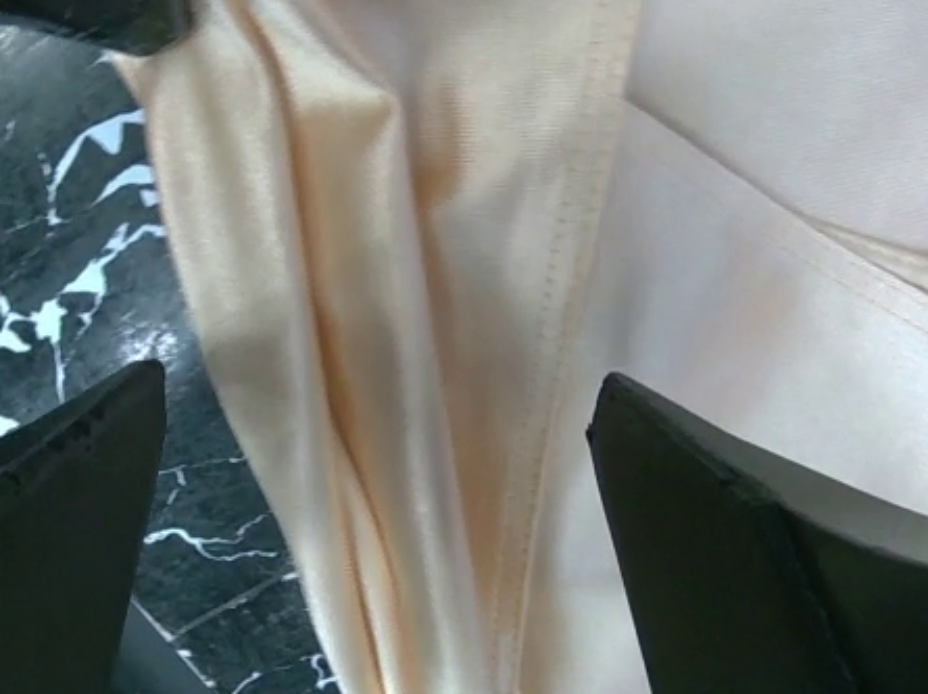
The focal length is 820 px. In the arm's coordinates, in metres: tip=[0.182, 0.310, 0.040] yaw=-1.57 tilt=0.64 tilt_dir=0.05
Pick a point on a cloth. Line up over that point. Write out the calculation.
Cloth: at (570, 82)
Where the gripper would land: (371, 365)
Error right in the picture ≈ 0.039 m
Error up in the picture ≈ 0.054 m
Picture right, in the arm's axes = (cos(yaw), sin(yaw)) = (cos(-1.57), sin(-1.57)) = (0.001, -1.000)
Picture up, in the arm's axes = (-sin(yaw), cos(yaw)) = (1.000, 0.001)
Move = error right × picture right + error up × picture up = 0.039 × (0.001, -1.000) + 0.054 × (1.000, 0.001) = (0.054, -0.039) m
Goal = tip + move = (0.182, 0.310) + (0.054, -0.039) = (0.236, 0.271) m
Distance to move = √(0.054² + (-0.039)²) = 0.067 m
Lined up to begin with (within 0.02 m)? 0.067 ≥ 0.02, so no
